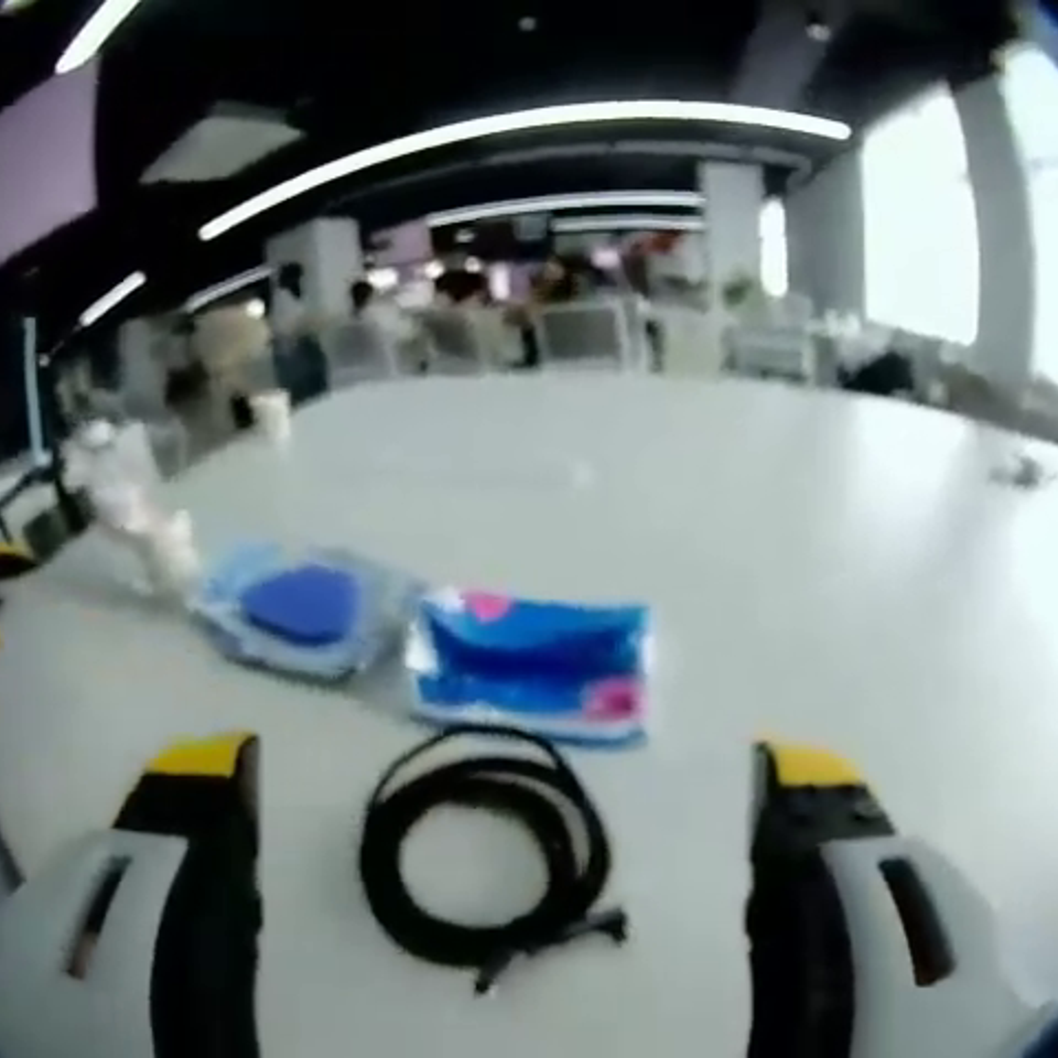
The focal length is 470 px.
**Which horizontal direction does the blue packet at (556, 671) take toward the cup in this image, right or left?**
Left.

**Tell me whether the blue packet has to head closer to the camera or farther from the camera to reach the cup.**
Farther.

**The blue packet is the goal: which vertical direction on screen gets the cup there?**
Down.

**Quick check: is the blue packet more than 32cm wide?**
No.

